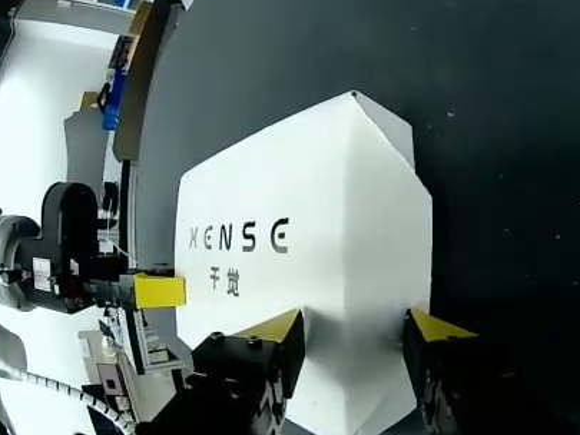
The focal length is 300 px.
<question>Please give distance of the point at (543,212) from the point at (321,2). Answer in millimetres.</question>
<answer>204 millimetres</answer>
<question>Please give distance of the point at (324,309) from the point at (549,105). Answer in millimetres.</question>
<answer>116 millimetres</answer>
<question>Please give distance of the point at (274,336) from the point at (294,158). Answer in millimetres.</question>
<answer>72 millimetres</answer>
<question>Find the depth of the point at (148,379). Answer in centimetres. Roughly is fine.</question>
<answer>272 centimetres</answer>
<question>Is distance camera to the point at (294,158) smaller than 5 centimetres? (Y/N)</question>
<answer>N</answer>
